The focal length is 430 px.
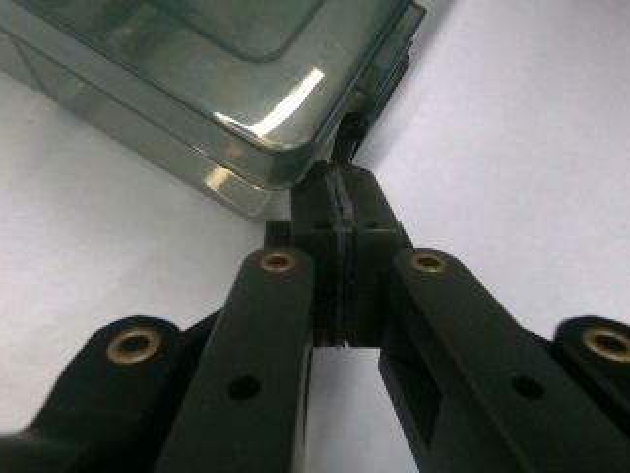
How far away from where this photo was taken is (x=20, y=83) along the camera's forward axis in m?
0.11

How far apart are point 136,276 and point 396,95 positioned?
0.307 feet

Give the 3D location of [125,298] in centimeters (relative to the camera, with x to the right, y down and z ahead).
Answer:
(-4.5, 1.5, 9.9)

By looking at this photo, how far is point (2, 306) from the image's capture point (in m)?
0.09

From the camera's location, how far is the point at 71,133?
0.11 metres

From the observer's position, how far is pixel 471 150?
13.5cm

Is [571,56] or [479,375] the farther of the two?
[571,56]

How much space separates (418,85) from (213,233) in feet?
0.27

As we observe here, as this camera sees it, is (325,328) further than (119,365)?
Yes

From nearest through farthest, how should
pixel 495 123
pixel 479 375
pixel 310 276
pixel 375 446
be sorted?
pixel 479 375
pixel 310 276
pixel 375 446
pixel 495 123

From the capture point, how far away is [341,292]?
0.09 metres

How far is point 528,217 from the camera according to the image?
0.433 ft

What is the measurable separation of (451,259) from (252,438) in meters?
0.05

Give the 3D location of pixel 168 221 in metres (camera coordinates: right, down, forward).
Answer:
(-0.037, -0.004, 0.107)

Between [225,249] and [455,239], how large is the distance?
0.214 feet

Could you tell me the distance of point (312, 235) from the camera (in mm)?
86

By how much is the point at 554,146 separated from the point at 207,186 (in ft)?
0.37

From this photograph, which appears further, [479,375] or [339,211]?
[339,211]

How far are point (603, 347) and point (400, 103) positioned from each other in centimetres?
9.2

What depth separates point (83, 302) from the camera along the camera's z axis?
0.10 m

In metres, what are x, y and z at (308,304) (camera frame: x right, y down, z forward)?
(-0.001, 0.011, 0.070)

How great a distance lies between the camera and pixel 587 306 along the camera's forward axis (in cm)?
12.7

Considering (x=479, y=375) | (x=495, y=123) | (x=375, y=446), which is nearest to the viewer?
(x=479, y=375)
